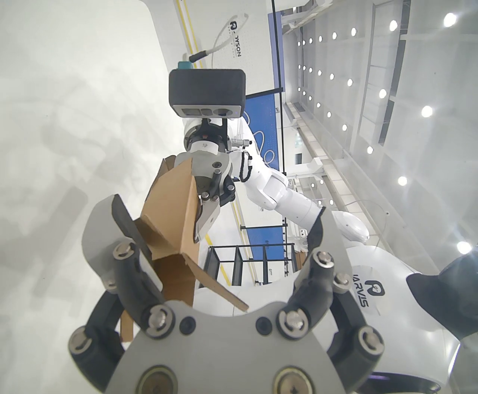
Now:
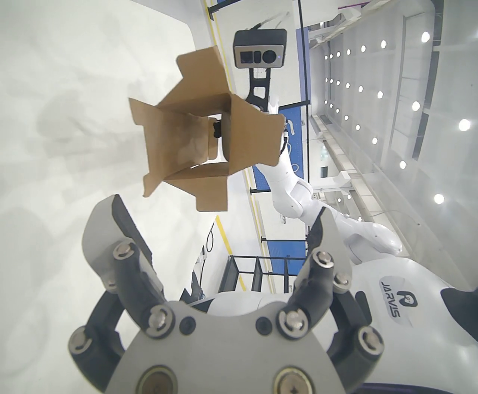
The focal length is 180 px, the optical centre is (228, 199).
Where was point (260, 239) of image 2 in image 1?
[240, 228]
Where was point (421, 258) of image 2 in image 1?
[386, 234]
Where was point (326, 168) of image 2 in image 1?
[300, 154]
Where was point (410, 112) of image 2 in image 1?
[378, 100]
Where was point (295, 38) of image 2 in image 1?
[268, 23]
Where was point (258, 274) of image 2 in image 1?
[239, 262]
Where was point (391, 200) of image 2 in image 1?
[359, 183]
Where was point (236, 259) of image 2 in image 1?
[216, 249]
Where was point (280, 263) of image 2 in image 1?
[259, 250]
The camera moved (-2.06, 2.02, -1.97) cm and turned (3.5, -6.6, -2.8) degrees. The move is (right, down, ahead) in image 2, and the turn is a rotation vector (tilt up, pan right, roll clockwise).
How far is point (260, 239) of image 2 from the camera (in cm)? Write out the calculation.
Match in image 1: (240, 228)
Lens distortion: small
With the camera's turn undone = (240, 228) rotated by (-3.5, 6.6, 2.8) degrees = (260, 241)
Shift in y = 241 − 239 = 2 px, too small to triangulate
Estimated depth ≈ 399.1 cm
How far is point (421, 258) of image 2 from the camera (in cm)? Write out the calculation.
Match in image 1: (386, 234)
Lens distortion: too large to triangulate
Estimated depth ≈ 354.4 cm
